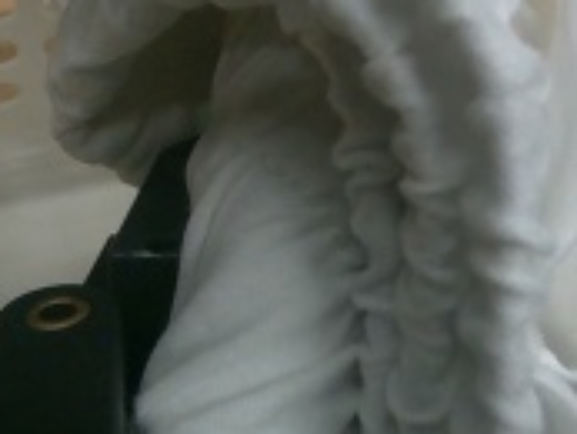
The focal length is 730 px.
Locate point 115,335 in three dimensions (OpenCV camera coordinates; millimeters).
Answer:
(-17, 11, 71)

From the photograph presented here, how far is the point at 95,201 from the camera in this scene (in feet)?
0.68

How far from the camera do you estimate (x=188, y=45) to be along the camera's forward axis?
9.0 centimetres

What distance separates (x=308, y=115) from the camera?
0.258 ft

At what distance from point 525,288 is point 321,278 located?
21 millimetres

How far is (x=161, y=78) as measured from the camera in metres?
0.09

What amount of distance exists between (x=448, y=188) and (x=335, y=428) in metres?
0.03

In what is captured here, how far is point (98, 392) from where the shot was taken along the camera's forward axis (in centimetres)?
6.3

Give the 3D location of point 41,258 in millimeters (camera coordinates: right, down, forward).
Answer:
(-65, 11, 194)

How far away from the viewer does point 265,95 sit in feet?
0.27

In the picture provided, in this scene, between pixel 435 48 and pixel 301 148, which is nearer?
pixel 435 48

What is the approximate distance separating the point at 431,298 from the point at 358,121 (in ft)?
0.06

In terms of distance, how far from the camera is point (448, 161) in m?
0.06

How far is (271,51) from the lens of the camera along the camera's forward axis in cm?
8.2

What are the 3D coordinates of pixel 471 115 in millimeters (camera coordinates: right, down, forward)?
(15, -8, 57)

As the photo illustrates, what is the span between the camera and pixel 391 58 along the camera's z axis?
60 millimetres

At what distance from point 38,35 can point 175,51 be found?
4.00 inches

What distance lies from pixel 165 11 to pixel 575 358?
0.05 m

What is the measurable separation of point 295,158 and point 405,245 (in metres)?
0.02
